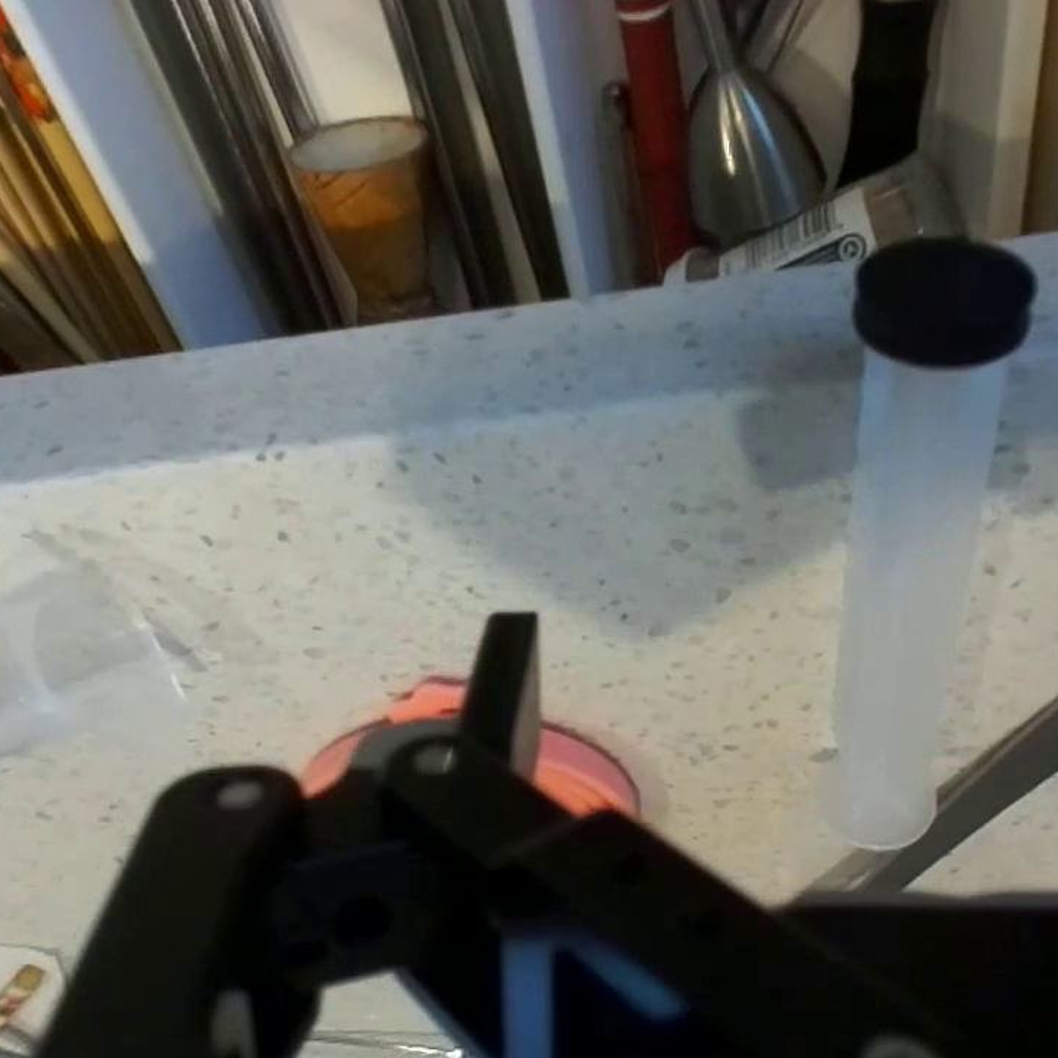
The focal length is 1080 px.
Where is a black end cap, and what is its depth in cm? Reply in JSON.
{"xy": [947, 288], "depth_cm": 17.0}
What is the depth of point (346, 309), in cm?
35.3
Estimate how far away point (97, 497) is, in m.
0.21
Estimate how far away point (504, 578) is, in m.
0.23
